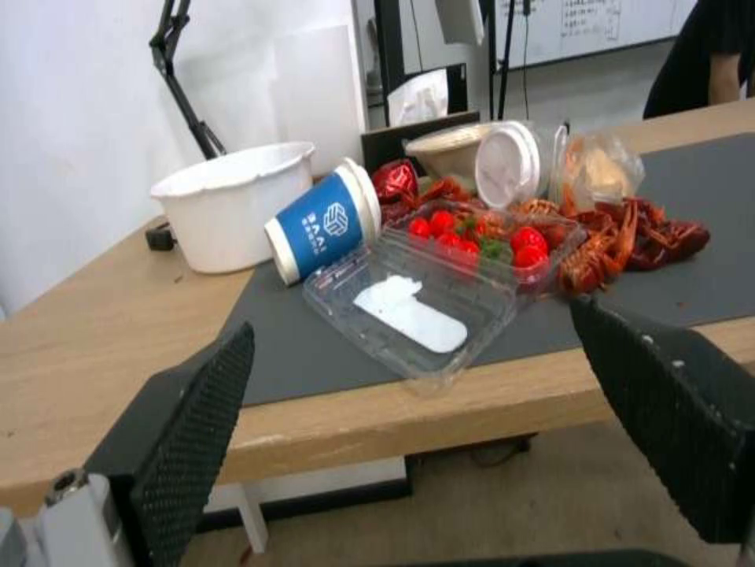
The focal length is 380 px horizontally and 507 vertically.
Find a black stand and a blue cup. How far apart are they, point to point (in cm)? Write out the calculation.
Black stand: at (163, 44), depth ≈ 65.0 cm
Blue cup: at (326, 223), depth ≈ 40.4 cm
Gap in the image plane ≈ 41.7 cm
Depth gap = 65.0 − 40.4 = 24.6 cm
Distance = √(gap in the image plane² + depth gap²) = √(41.7² + 24.6²) = 48.4 cm
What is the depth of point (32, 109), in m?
0.76
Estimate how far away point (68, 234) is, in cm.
83.8
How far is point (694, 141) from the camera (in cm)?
58.7
